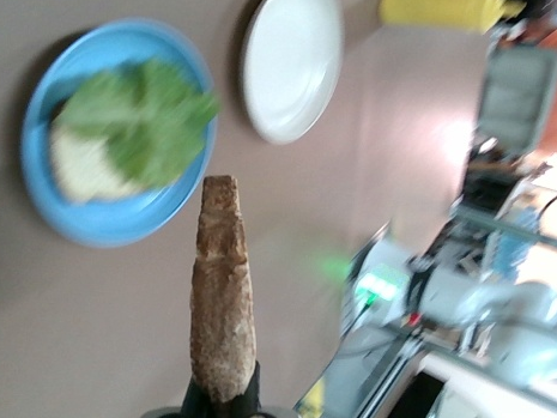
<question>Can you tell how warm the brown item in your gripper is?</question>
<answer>No, I can't tell its temperature from the photo.</answer>
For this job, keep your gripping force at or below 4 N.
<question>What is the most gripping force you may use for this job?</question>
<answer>4 N.</answer>
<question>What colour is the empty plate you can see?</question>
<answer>White.</answer>
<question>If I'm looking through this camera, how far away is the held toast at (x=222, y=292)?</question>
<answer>13.6 cm.</answer>
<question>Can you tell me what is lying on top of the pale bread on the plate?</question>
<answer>A green leaf that looks like lettuce is on top of the bread.</answer>
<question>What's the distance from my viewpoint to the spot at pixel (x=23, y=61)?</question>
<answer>34.2 cm.</answer>
